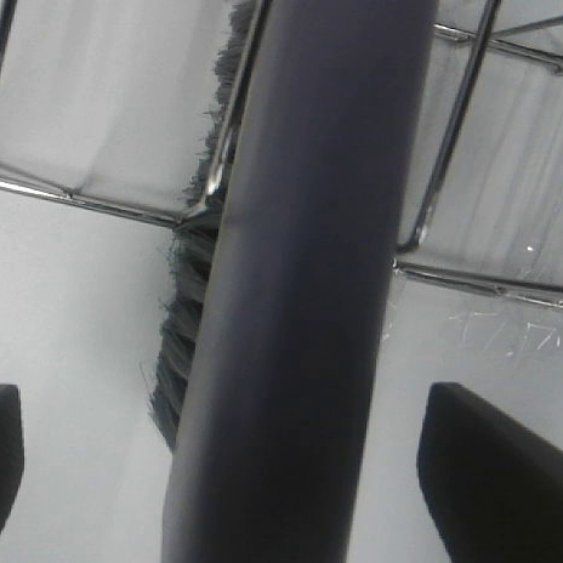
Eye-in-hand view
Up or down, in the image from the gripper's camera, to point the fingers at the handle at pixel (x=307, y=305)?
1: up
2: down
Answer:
1
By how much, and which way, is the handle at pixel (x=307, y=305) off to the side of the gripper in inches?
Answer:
Right by 0.5 inches
